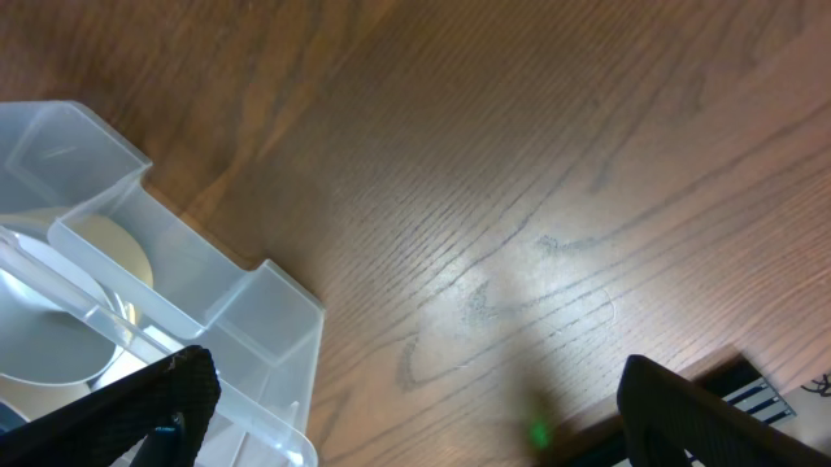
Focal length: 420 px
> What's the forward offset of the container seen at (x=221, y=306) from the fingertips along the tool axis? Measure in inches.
8 inches more.
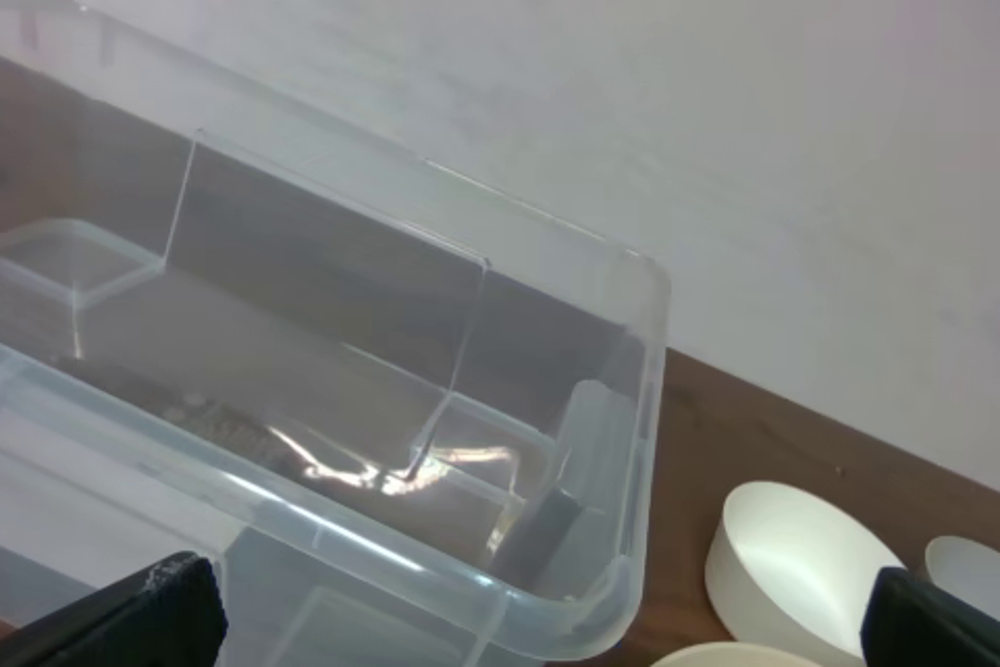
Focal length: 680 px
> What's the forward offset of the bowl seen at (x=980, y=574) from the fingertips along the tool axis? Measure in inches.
10 inches more.
